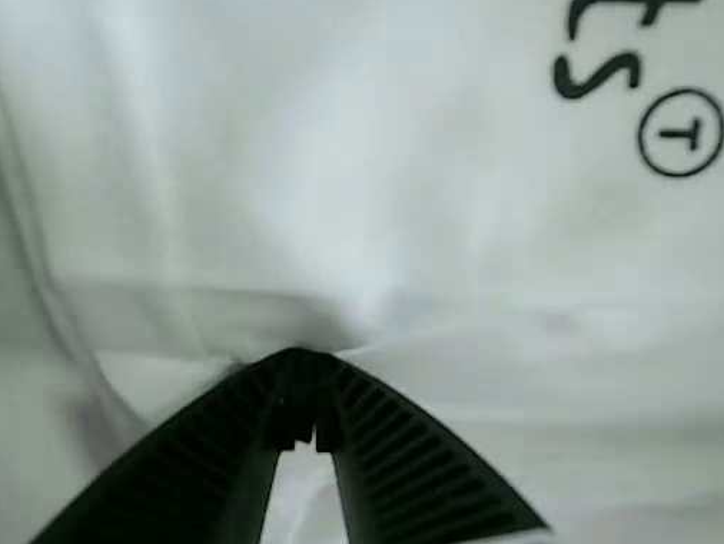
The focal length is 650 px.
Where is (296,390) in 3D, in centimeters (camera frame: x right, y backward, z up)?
(-1.3, -12.6, -2.3)

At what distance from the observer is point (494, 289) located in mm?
140

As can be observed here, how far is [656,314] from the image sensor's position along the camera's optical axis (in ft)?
0.48

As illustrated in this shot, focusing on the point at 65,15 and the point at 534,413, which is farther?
the point at 534,413

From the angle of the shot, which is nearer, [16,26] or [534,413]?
[16,26]

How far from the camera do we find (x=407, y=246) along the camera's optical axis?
0.441 ft

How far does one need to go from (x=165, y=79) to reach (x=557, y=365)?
0.10 m

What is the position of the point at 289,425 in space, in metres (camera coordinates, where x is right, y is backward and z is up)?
(-0.014, -0.125, -0.030)

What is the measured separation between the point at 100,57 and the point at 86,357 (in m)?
0.06

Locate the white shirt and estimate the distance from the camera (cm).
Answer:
[314, 141], 12.3 cm

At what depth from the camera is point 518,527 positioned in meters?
0.09

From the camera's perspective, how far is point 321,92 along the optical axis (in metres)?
0.12

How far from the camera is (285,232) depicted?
0.425ft

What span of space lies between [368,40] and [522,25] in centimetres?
2.8

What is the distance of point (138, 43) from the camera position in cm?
10.8

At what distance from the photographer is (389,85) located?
0.12m
